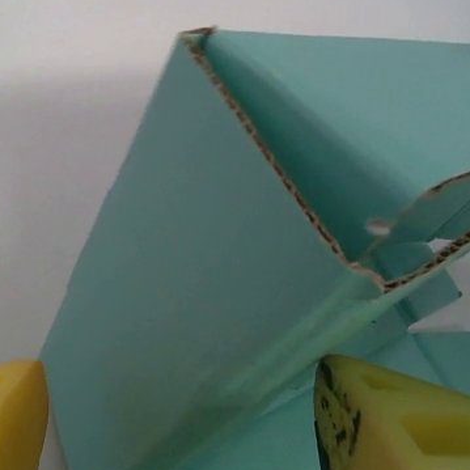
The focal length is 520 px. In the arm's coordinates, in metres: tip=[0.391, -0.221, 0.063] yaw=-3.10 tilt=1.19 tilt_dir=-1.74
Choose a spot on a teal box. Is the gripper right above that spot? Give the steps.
Teal box: pixel (235, 265)
Going straight down, the gripper lands at: (184, 384)
Offset right in the image ≈ -0.012 m, ignoring height (the point only appears right of the landing spot because of the viewpoint)
Offset up in the image ≈ 0.002 m
Image right, in the arm's axes = (cos(yaw), sin(yaw)) = (cos(-3.10), sin(-3.10)) = (-0.999, -0.042)
Image up, in the arm's axes = (-sin(yaw), cos(yaw)) = (0.042, -0.999)
Move = offset right × image right + offset up × image up = -0.012 × (-0.999, -0.042) + 0.002 × (0.042, -0.999) = (0.012, -0.001) m
Goal = tip + move = (0.391, -0.221) + (0.012, -0.001) = (0.403, -0.222) m
Distance to move = √(0.012² + (-0.001)²) = 0.012 m
Lined up (within 0.02 m)? 0.012 < 0.02, so yes
